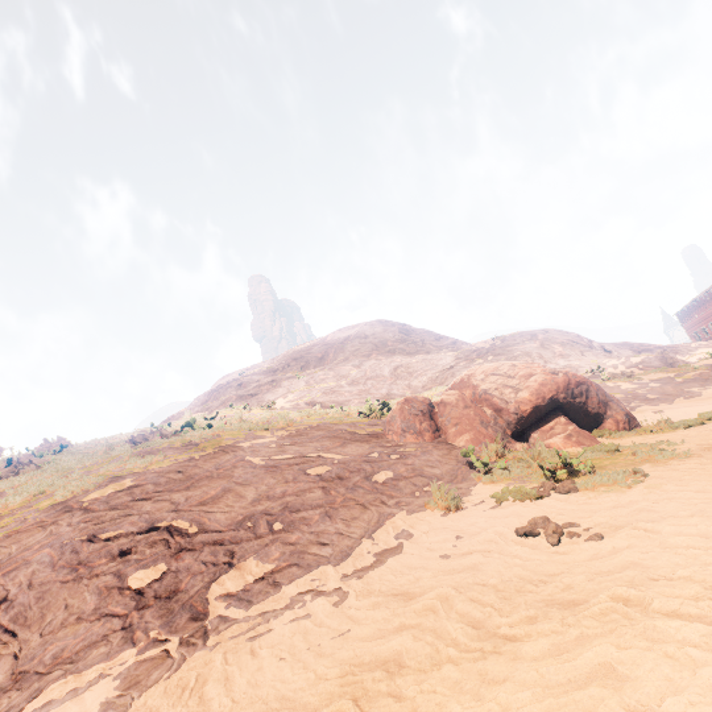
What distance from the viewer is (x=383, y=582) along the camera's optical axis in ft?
13.2

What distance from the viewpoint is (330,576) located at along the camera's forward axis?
4380 mm

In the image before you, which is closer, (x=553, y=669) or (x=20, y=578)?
(x=553, y=669)

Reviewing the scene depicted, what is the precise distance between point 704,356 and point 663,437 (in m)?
25.3

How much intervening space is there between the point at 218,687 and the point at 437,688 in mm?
1695

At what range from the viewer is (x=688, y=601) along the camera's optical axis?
2303 mm

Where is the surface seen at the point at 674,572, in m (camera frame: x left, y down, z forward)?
(-2.25, 1.54, 2.76)

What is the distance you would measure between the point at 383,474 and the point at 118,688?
4564 mm

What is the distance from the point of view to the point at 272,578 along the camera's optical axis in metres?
4.53

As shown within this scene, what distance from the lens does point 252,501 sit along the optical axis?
6235 millimetres

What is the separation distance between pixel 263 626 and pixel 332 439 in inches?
222

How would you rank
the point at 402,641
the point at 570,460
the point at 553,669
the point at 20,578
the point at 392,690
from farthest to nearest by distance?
the point at 570,460, the point at 20,578, the point at 402,641, the point at 392,690, the point at 553,669

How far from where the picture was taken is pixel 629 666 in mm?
1966

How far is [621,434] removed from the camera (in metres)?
8.19

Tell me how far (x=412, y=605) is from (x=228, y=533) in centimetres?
293

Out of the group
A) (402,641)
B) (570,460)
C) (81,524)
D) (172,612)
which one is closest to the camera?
(402,641)

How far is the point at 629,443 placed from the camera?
7.59 metres

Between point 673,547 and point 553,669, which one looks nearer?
point 553,669

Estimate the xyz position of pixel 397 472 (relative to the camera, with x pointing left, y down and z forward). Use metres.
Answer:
(-0.74, 2.09, 7.25)

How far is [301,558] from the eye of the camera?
4851 millimetres

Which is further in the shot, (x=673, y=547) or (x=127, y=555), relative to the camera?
(x=127, y=555)

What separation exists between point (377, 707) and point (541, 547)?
236cm

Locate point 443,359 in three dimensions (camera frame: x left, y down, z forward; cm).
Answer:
(-711, 47, 3349)
